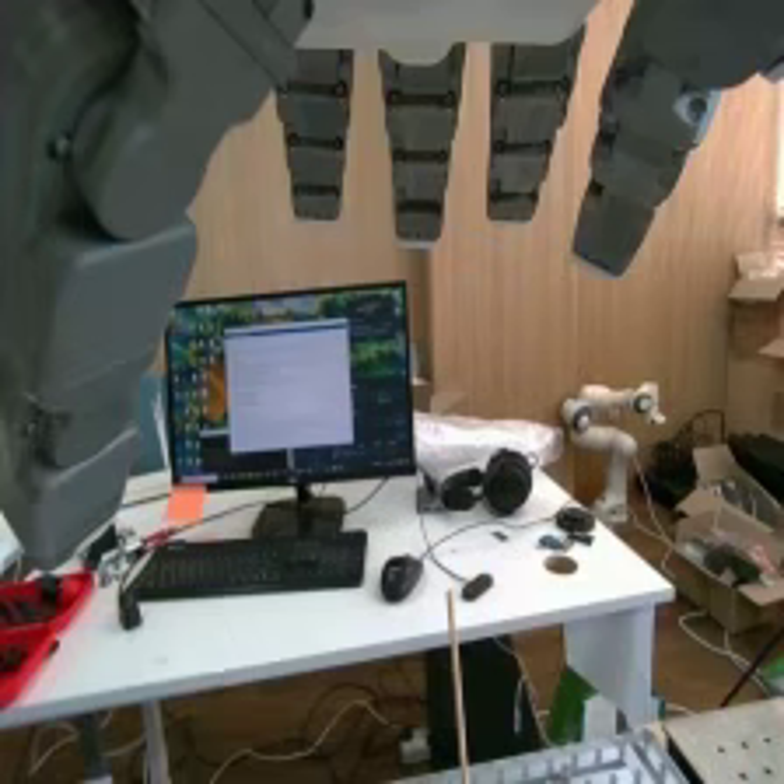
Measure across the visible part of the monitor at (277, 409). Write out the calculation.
True size ≈ 53.1 cm
Endpoints: (168, 415), (409, 403)
Size in the image = √((409 − 168)² + (415 − 403)²) = 241 px
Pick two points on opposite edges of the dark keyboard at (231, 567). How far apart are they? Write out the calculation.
True size ≈ 42.6 cm
Endpoints: (140, 573), (360, 560)
Size in the image = √((360 − 140)² + (573 − 560)²) = 220 px
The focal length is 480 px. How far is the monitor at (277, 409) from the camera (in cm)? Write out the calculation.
Distance from the camera = focal length × true size / size in the image = 480 × 53.1 / 241 = 105.8 cm
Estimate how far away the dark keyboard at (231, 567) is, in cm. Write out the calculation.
Distance from the camera = focal length × true size / size in the image = 480 × 42.6 / 220 = 92.9 cm
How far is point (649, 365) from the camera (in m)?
2.971
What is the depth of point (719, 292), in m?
2.992
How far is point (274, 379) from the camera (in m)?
1.051
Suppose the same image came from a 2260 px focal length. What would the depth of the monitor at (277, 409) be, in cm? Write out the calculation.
Distance from the camera = focal length × true size / size in the image = 2260 × 53.1 / 241 = 498.0 cm
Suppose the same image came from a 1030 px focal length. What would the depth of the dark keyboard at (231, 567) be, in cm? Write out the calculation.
Distance from the camera = focal length × true size / size in the image = 1030 × 42.6 / 220 = 199.4 cm
